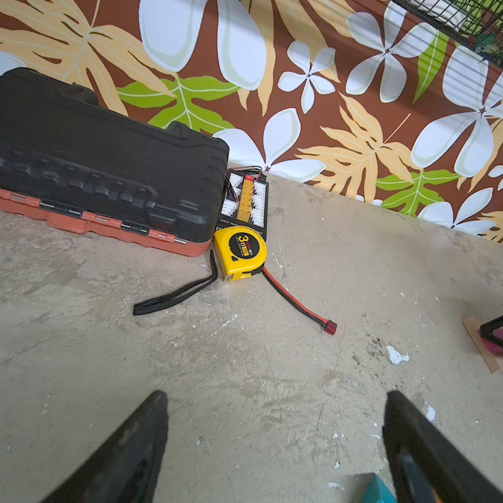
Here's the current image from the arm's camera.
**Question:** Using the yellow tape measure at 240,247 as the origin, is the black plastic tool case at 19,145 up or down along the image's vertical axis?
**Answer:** Up

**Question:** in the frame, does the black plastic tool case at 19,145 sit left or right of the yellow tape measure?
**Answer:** Left

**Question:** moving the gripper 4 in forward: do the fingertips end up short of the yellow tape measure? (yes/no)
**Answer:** Yes

